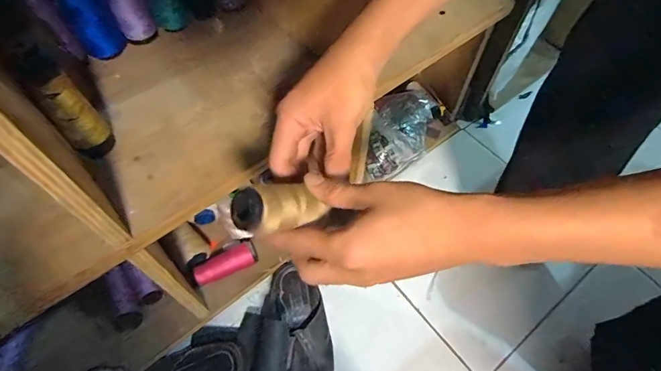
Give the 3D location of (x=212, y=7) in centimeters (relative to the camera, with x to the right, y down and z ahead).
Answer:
(-17.6, -26.6, 56.1)

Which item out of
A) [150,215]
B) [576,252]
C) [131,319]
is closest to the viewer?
[576,252]

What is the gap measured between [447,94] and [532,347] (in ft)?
1.732

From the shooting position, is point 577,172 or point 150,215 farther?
point 577,172

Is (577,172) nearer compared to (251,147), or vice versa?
(251,147)

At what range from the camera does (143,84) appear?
0.506 meters

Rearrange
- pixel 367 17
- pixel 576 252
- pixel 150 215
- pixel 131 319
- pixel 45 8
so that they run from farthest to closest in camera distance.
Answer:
1. pixel 131 319
2. pixel 45 8
3. pixel 150 215
4. pixel 367 17
5. pixel 576 252

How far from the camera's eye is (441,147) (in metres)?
0.894

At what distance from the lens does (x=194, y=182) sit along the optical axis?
0.420 meters

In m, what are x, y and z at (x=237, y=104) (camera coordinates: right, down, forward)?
(-0.121, -0.105, 0.489)

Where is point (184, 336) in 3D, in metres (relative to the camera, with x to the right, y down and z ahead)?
(-0.246, 0.255, 0.634)

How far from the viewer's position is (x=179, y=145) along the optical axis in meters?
0.450

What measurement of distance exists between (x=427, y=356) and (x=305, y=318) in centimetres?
22.4

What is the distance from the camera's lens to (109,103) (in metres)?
0.481

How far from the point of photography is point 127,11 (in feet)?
1.643

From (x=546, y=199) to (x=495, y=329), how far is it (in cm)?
59.3

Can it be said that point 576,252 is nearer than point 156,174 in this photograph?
Yes

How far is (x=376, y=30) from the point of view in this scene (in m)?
0.273

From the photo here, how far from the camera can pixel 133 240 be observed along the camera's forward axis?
0.382 m

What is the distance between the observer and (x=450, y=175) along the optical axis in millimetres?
861

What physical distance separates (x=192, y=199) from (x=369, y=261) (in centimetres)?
25.5

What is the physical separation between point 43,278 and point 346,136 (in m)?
0.313

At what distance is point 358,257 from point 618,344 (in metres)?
0.675
